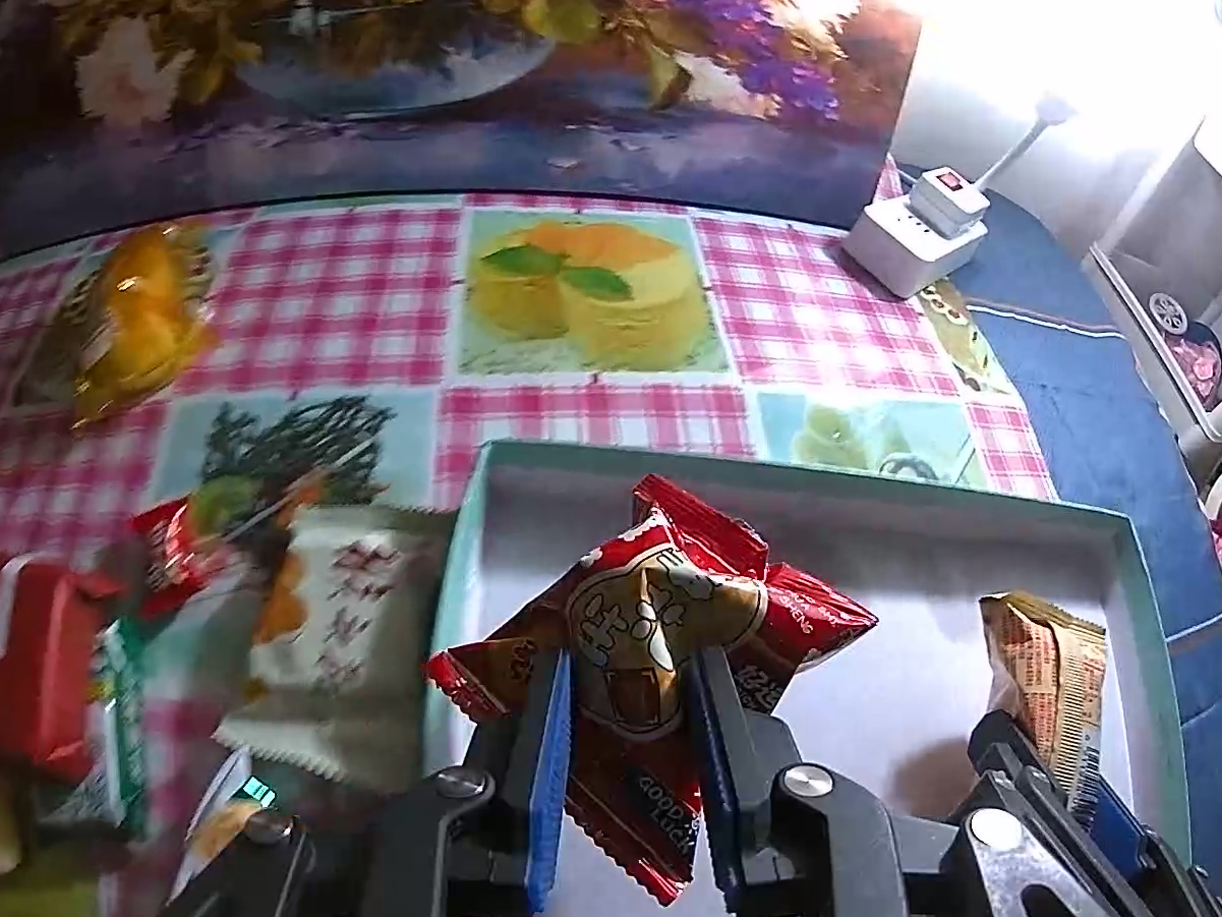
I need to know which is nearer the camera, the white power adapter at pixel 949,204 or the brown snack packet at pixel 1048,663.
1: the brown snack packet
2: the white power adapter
1

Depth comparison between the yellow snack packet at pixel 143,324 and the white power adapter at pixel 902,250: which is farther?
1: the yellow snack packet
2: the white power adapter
2

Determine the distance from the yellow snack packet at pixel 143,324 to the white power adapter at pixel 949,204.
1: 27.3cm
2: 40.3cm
2

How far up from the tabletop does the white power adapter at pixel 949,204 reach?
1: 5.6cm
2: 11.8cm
1

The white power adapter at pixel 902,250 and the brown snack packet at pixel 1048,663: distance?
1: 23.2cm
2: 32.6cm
1

